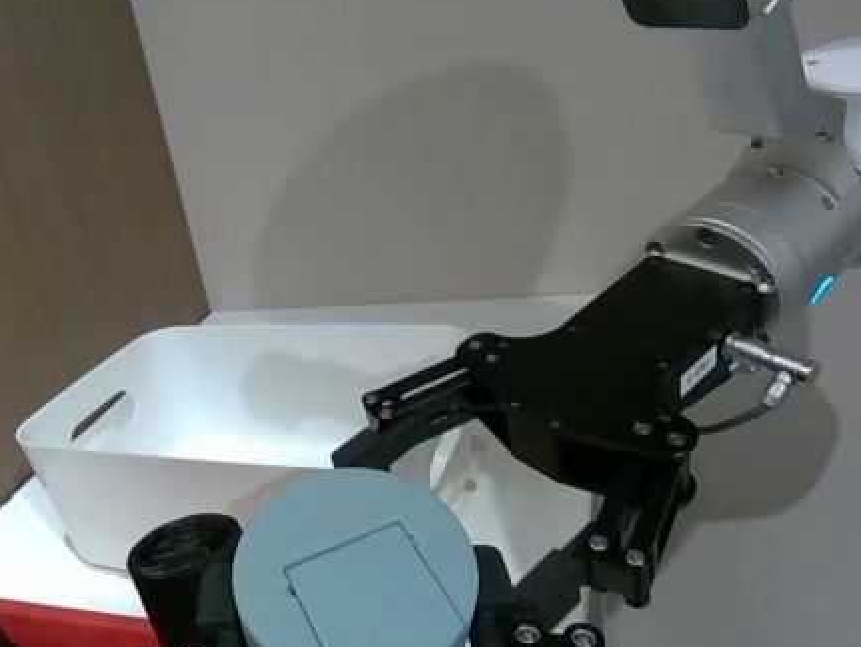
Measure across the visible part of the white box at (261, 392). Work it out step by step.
True size: about 28.9 cm
Edge pixels: (53, 499), (397, 324)
Apparent size = sqrt((397 - 53)^2 + (499 - 324)^2) = 386 px
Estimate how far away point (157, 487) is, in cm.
50.8
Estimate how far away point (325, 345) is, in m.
0.657
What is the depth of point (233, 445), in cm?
70.7
